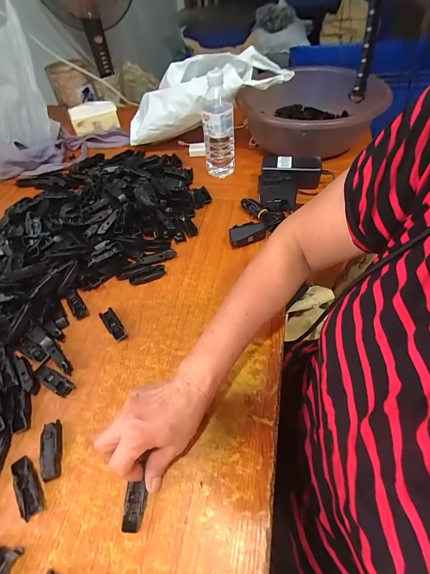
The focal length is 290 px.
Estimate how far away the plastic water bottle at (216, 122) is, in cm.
64.7
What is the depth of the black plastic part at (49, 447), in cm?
36.4
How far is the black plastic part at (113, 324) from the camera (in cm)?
47.2
